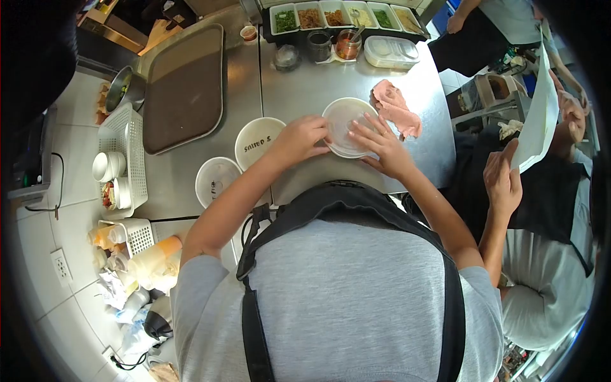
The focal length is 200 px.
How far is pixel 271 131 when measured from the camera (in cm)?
41.1

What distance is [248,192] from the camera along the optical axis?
0.34 metres

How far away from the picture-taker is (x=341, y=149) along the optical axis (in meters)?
0.40

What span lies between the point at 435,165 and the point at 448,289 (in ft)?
1.48

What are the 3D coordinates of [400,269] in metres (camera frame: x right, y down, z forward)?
(0.087, 0.064, 0.159)

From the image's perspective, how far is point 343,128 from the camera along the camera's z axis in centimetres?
39.5

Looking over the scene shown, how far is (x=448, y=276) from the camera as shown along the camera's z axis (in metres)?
0.15

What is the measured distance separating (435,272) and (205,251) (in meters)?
0.32

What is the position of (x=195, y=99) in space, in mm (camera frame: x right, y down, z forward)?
(-349, -312, 478)

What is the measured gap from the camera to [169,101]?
1.567ft

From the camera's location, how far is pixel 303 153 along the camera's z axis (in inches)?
13.94

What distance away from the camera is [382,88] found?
0.45 m

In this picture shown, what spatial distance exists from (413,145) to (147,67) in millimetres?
1017

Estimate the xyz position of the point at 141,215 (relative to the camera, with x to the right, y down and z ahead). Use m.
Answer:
(-0.571, 0.053, 0.495)

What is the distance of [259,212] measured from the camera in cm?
21.9

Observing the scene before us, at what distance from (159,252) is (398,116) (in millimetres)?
772

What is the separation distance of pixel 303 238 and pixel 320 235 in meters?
0.02

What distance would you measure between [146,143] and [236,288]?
2.187 ft
